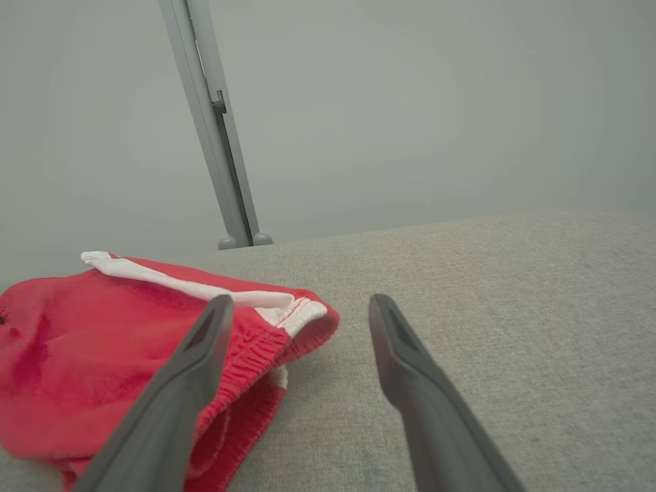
**Question:** Find the real distance, not the image one, between the grey upright post at (220, 136) and pixel (375, 210).
**Answer:** 32.4 cm

**Question:** What's the depth to the grey upright post at (220, 136)?
**Answer:** 61.5 cm

**Question:** I want to know how far pixel (349, 129) is from pixel (447, 333).
**Answer:** 48.0 cm

**Question:** Give me the range from the camera to pixel (515, 272).
**Answer:** 26.2 cm

**Question:** Calculate the distance from pixel (455, 327) to pixel (478, 82).
**Answer:** 52.2 cm

**Question:** Pixel (515, 272) and pixel (473, 171): distance?
**Answer:** 44.5 cm

**Question:** Which one is closer up, pixel (447, 333) or pixel (375, 210)?
**Answer:** Pixel (447, 333)

**Question:** Camera-to-pixel (478, 82) range?
**Answer:** 59.1 cm

